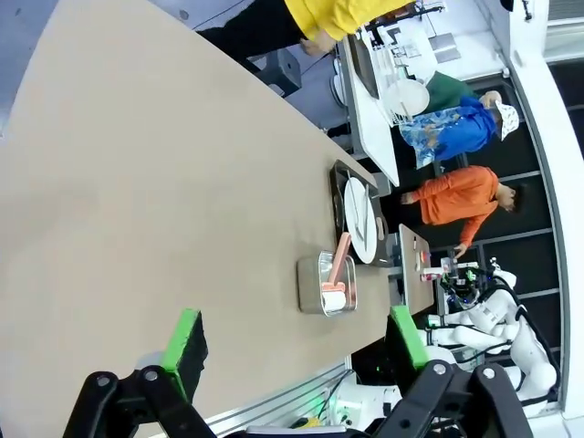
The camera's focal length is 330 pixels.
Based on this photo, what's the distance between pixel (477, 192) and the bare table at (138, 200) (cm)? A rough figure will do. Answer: It's about 221 centimetres.
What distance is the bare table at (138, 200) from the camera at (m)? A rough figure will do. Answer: It's about 0.36 metres away.
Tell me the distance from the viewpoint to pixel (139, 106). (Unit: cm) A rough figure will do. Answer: 37 centimetres.
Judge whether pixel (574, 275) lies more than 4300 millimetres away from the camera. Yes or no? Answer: No.
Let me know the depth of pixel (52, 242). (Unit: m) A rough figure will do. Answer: It's roughly 0.26 metres from the lens.
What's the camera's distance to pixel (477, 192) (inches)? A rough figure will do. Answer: The depth is 79 inches.
